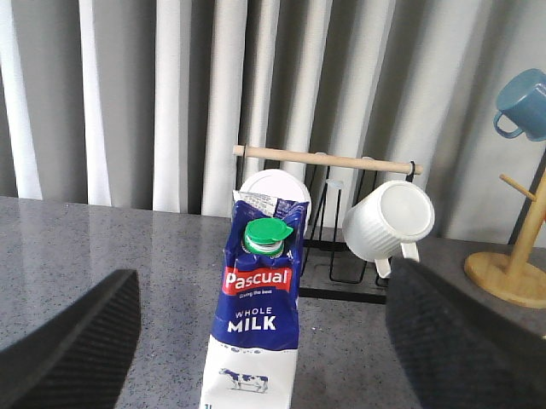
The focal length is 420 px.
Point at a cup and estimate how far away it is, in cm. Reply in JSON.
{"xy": [393, 217], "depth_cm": 47.6}
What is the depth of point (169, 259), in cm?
58.9
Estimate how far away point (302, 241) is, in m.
0.315
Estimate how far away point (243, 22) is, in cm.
60.5
